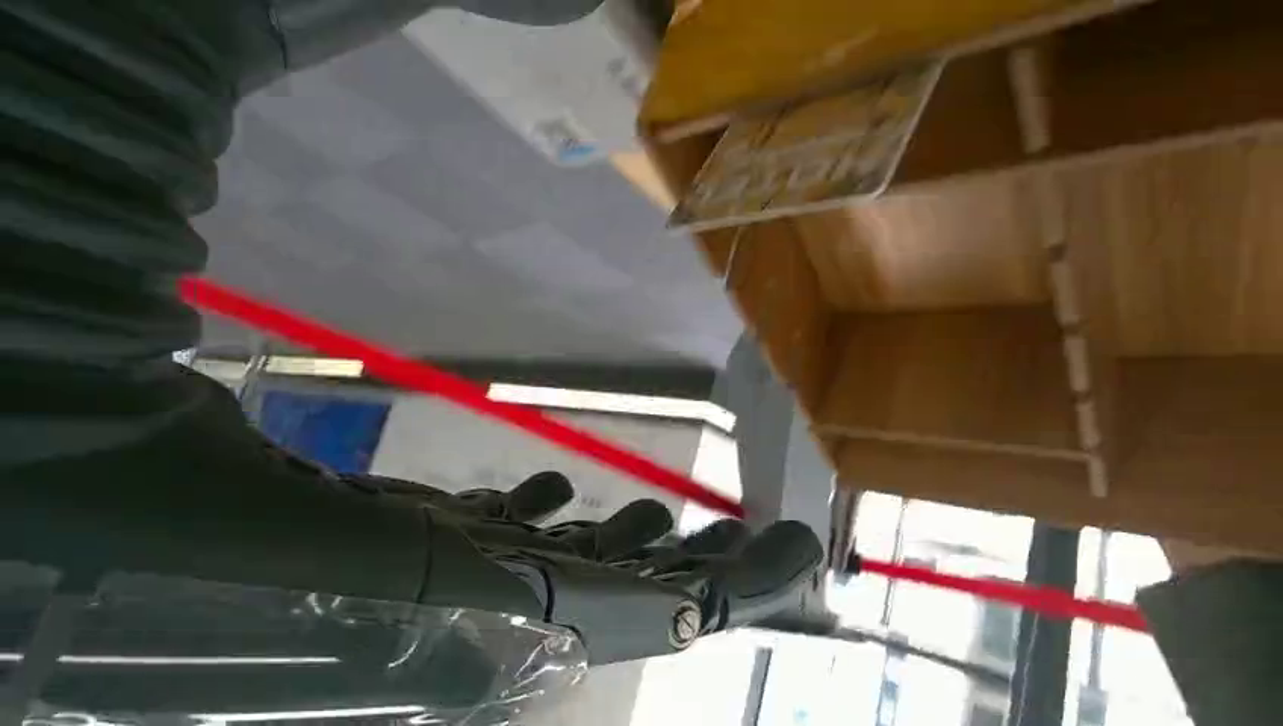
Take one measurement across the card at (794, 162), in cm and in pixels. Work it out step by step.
Physical size ≈ 5.3 cm
Endpoints: (683, 198), (918, 123)
Size in pixels = sqrt((918 - 683)^2 + (198 - 123)^2) = 247 px
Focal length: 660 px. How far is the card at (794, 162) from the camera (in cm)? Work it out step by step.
Depth = focal length * physical size / size in pixels = 660 * 5.3 / 247 = 14.2 cm
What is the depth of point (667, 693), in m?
3.11
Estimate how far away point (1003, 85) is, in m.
0.15
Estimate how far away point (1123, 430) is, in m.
0.21
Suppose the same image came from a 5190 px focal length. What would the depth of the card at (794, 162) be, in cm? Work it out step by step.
Depth = focal length * physical size / size in pixels = 5190 * 5.3 / 247 = 111.4 cm
